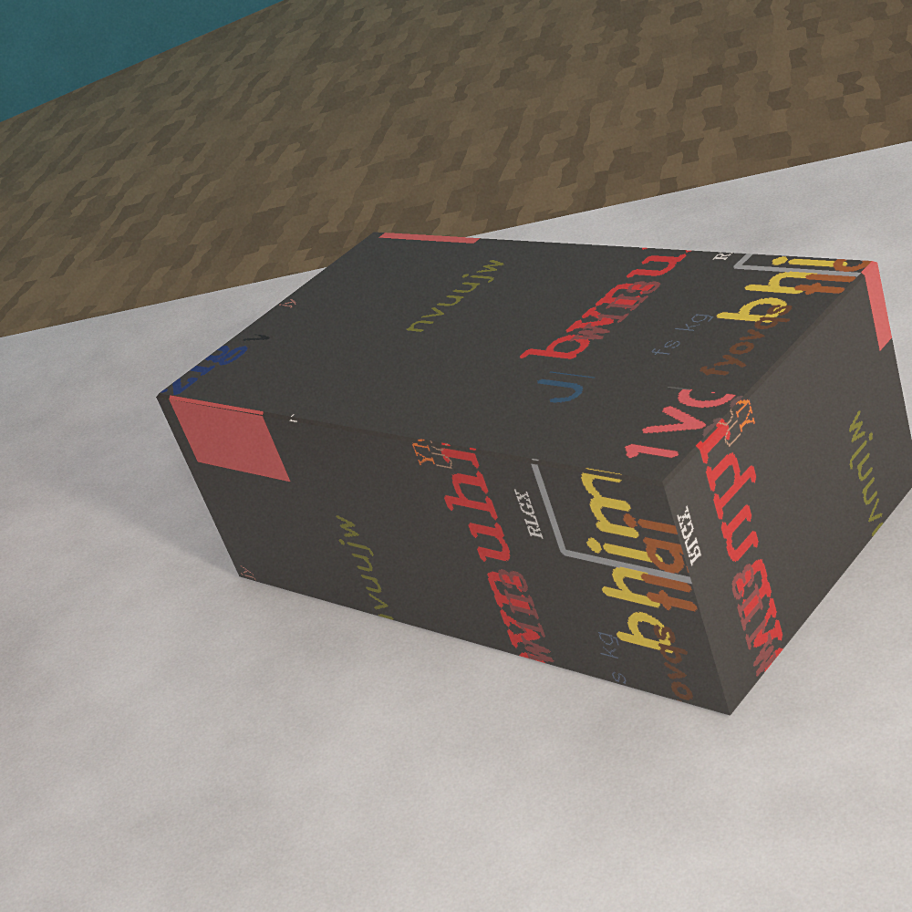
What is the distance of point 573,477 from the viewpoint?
1.127ft

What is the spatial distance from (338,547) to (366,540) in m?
0.014

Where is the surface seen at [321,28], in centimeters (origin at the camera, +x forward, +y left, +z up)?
(341.6, 28.4, 90.1)

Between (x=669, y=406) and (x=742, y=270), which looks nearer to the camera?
(x=669, y=406)

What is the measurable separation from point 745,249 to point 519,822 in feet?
0.860

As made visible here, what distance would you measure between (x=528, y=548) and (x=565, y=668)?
0.037m

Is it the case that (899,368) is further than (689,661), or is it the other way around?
(899,368)

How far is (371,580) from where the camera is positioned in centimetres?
42.2

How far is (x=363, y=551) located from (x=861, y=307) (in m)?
0.138

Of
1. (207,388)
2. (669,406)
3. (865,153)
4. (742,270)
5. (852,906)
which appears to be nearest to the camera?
(852,906)

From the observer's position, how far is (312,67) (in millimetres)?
3190

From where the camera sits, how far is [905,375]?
17.83 inches

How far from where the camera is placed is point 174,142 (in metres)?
3.042

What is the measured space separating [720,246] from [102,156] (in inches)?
106.94

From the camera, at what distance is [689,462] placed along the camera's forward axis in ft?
1.090

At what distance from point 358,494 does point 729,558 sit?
10.0 cm

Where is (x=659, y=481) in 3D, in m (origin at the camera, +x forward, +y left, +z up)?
(0.328, -0.041, -0.005)

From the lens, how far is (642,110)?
2434 millimetres

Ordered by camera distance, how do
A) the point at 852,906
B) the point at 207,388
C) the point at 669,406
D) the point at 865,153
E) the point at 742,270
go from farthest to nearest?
the point at 865,153 → the point at 207,388 → the point at 742,270 → the point at 669,406 → the point at 852,906

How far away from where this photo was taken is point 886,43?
2.361 metres

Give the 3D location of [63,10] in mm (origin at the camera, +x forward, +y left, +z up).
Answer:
(3552, 861, 977)

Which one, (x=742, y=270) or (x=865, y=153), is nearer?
(x=742, y=270)

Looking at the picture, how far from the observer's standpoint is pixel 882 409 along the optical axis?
0.390m
